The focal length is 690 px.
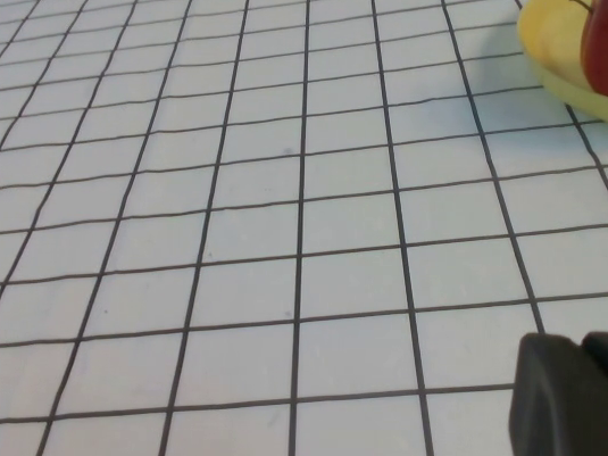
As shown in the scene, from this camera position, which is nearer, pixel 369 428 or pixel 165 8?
pixel 369 428

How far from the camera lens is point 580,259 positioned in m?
0.296

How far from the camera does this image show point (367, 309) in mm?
293

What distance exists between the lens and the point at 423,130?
0.384 meters

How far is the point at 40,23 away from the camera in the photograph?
57.5 centimetres

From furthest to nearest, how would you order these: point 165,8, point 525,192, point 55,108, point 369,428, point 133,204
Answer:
point 165,8 > point 55,108 > point 133,204 > point 525,192 > point 369,428

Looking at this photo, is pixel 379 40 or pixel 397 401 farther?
pixel 379 40

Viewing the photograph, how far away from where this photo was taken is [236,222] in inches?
13.73

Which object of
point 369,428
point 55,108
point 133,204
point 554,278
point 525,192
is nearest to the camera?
point 369,428

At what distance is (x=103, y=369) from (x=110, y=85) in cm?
24.8

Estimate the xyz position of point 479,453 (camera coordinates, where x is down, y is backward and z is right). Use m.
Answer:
(0.078, -0.238, 0.060)

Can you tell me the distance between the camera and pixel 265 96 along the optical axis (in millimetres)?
436

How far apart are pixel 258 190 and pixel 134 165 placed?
0.272 feet

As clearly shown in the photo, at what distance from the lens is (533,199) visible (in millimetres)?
329

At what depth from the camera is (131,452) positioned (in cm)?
25.8

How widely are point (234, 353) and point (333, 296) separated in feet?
0.163

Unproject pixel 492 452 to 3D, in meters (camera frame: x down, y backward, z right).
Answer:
(0.077, -0.237, 0.065)

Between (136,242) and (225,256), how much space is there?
0.050m

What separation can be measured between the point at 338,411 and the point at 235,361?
0.050 metres

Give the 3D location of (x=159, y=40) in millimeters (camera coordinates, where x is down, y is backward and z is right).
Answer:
(-139, -520, -107)

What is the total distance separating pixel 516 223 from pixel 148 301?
0.173 metres

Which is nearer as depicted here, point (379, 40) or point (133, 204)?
point (133, 204)

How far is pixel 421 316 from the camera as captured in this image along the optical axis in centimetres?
28.5
